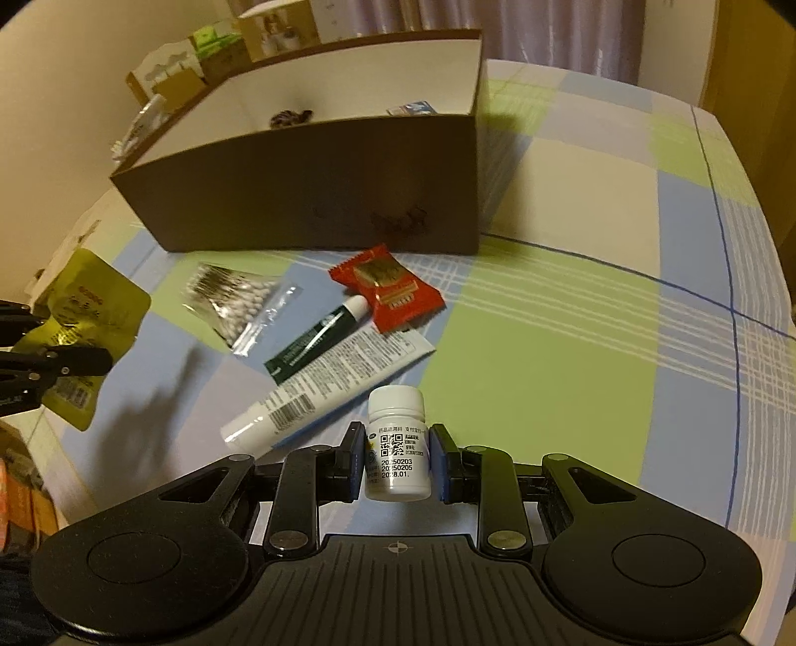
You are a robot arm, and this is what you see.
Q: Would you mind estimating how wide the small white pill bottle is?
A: 0.8 inches
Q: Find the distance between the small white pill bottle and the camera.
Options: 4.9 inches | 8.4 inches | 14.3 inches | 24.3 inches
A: 4.9 inches
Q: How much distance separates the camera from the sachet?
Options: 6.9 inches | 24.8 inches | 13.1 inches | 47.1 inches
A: 6.9 inches
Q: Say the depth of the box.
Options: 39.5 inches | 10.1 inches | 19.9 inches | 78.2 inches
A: 10.1 inches
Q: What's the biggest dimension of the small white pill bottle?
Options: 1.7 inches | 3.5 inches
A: 1.7 inches
